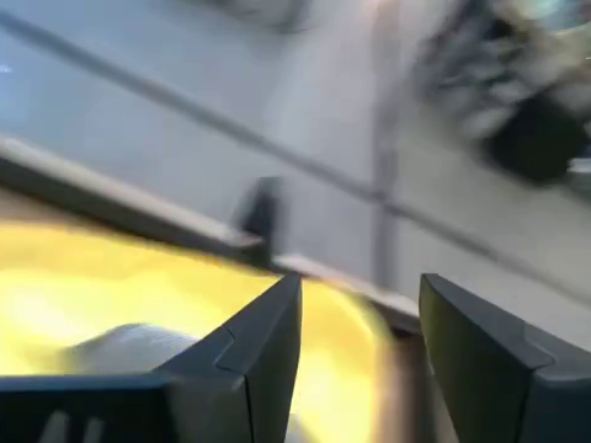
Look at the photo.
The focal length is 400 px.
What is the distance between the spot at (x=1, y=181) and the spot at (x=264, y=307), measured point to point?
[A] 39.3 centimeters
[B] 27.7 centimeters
B
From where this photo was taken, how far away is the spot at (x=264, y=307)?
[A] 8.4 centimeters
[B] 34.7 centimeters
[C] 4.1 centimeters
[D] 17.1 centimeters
A
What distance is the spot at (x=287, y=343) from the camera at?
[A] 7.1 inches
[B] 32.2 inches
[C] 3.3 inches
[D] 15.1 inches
C
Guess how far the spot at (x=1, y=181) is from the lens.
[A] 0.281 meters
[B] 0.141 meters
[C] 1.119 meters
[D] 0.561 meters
A
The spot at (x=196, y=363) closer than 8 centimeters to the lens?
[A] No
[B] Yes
B
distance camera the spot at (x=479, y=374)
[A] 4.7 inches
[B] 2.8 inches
B
